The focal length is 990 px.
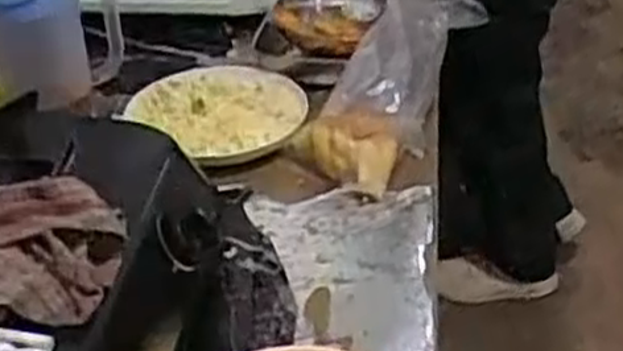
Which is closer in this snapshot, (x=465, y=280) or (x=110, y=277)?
(x=110, y=277)

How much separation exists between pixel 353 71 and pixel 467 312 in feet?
3.225

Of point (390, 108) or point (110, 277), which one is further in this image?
point (390, 108)

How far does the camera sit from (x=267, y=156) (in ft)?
3.227

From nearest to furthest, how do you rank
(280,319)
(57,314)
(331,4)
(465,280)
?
(57,314) → (280,319) → (331,4) → (465,280)

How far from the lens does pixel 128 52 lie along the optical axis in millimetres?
1156

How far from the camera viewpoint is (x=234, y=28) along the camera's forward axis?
1200 mm

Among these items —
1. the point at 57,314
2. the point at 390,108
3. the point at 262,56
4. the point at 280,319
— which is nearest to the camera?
the point at 57,314

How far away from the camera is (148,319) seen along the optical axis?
28.73 inches

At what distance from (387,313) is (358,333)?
33 mm

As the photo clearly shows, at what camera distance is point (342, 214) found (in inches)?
36.40

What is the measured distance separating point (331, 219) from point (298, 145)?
0.100 m

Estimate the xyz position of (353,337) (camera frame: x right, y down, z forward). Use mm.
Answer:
(34, 131, 798)

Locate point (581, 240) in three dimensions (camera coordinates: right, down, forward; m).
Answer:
(0.538, 0.129, 1.935)

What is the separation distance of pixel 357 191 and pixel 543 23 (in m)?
0.729

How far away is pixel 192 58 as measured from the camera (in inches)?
45.71

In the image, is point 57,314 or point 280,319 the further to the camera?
point 280,319

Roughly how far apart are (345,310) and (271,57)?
352mm

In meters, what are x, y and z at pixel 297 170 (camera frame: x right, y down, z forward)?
(-0.013, -0.004, 0.983)

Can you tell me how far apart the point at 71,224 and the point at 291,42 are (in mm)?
457

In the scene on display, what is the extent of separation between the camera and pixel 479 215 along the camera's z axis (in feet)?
5.572

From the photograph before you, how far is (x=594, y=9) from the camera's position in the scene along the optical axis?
8.238ft

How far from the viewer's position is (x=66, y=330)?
679mm
